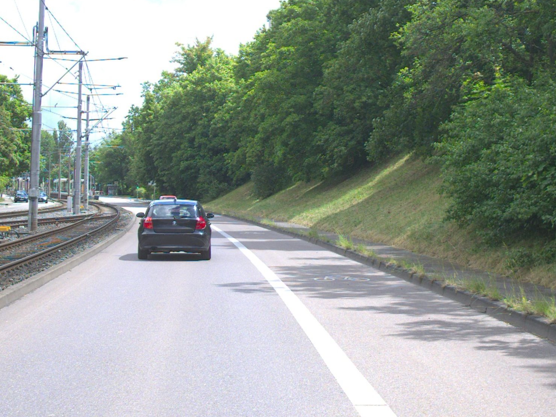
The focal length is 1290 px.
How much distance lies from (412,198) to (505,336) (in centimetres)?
3081

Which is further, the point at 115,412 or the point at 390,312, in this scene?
the point at 390,312

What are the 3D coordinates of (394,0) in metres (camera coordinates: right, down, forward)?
(4.50, -7.97, 49.82)

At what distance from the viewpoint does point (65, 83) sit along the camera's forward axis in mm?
52003

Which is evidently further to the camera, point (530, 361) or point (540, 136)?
point (540, 136)

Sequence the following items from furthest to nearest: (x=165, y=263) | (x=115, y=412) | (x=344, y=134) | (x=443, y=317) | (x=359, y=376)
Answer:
(x=344, y=134) > (x=165, y=263) > (x=443, y=317) > (x=359, y=376) > (x=115, y=412)

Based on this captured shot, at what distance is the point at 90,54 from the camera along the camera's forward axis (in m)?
52.1

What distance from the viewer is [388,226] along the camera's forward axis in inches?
1587

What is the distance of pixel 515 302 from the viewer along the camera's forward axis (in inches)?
647

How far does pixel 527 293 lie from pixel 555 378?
7.65 meters

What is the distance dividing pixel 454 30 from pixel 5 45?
27603mm

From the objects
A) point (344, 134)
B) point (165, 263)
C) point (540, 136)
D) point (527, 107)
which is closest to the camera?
point (540, 136)

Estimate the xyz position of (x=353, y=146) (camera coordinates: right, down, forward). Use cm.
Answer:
(420, -343, 7136)

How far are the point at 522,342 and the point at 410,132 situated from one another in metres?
38.6

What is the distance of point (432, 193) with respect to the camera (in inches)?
1706

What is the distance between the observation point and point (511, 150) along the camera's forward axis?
75.6ft

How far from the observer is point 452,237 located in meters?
30.4

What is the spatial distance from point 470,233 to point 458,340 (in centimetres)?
1583

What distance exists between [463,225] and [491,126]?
532cm

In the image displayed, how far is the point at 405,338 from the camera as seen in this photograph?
1385 centimetres

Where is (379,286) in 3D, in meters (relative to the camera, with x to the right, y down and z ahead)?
(1.73, 1.32, 21.89)

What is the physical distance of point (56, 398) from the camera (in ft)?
31.9

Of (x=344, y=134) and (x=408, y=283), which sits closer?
(x=408, y=283)
